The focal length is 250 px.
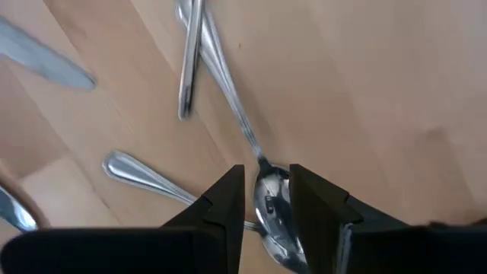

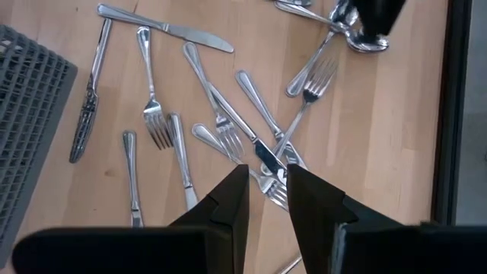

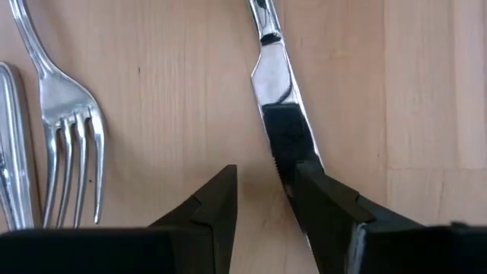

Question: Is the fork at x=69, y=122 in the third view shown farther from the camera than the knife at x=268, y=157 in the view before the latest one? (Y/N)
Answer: N

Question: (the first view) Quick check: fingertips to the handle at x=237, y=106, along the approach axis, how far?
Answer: approximately 68 mm

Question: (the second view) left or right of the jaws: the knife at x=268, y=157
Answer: right

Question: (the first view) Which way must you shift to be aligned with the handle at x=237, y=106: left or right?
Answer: left

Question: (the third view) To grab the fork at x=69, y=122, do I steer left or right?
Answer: left

